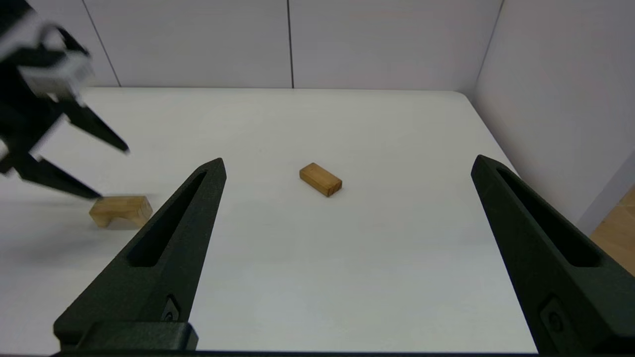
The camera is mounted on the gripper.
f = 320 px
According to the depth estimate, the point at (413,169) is 0.480 m from the camera.
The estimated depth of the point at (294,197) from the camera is 0.435 m.
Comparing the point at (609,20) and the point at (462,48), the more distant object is the point at (462,48).
